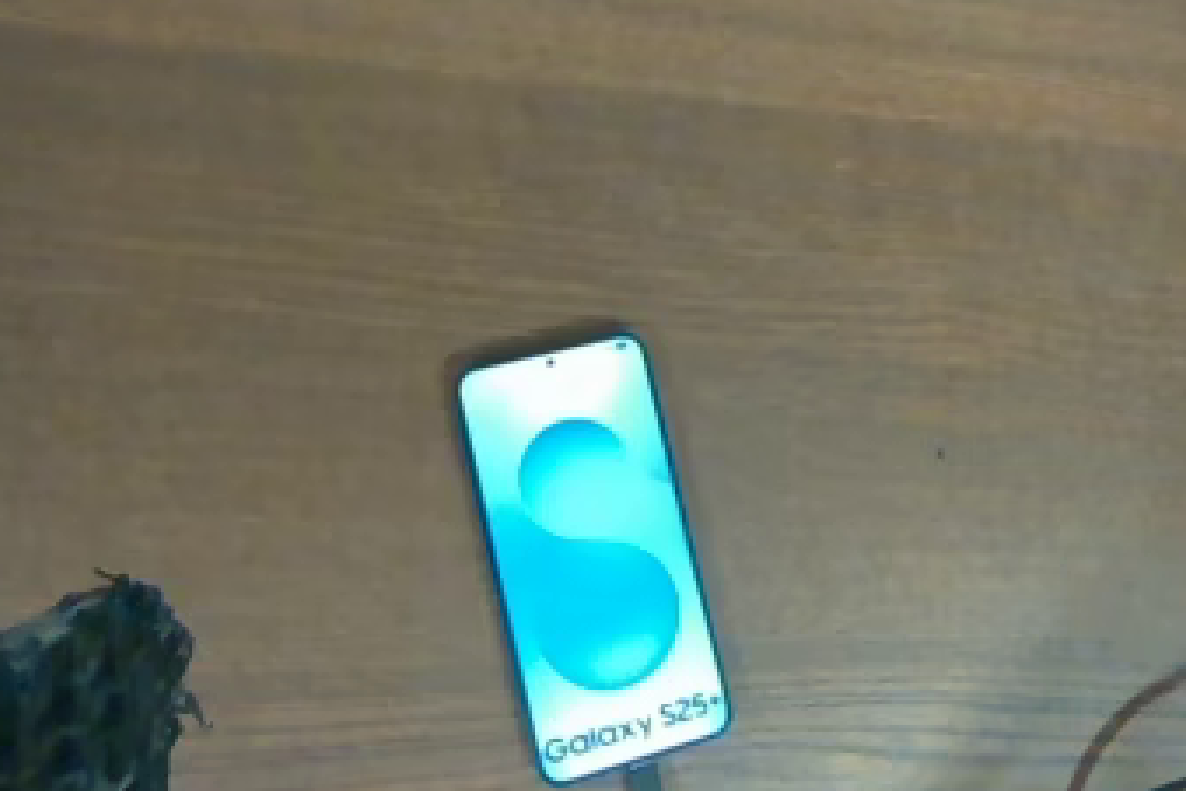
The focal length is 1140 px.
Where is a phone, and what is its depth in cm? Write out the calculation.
Position in the image: (620, 673)
Edge pixels: (545, 350), (639, 760)
Apparent size = sqrt((639 - 545)^2 + (760 - 350)^2) = 421 px
Real size: about 15.9 cm
Distance = focal length * real size / apparent size = 1140 * 15.9 / 421 = 43.1 cm
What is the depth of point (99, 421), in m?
0.411
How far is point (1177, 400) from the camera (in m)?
0.519
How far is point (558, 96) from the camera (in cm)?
47.4
